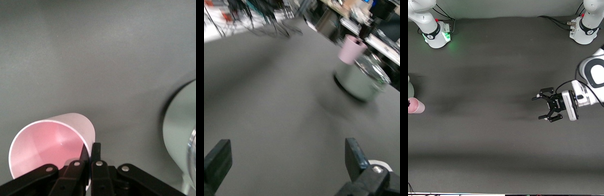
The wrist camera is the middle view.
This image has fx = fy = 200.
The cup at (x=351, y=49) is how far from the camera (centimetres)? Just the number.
64.9
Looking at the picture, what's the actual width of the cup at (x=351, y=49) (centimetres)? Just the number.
6.5
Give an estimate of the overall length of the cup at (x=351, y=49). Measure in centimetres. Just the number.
9.4
